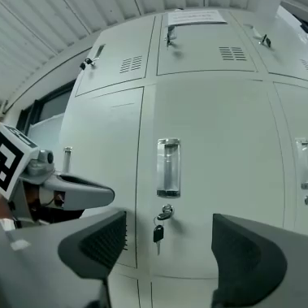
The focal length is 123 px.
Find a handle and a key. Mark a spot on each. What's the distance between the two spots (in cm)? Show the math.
Handle: pixel (167, 166), depth: about 22.9 cm
Key: pixel (158, 232), depth: about 16.8 cm
Difference across the image: about 9.6 cm
Depth difference = 22.9 - 16.8 = 6.1 cm
Total distance = sqrt(difference across the image^2 + depth difference^2) = sqrt(9.6^2 + 6.1^2) = 11.4 cm
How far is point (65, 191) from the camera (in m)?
0.126
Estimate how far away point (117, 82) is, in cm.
30.3
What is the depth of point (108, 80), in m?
0.314
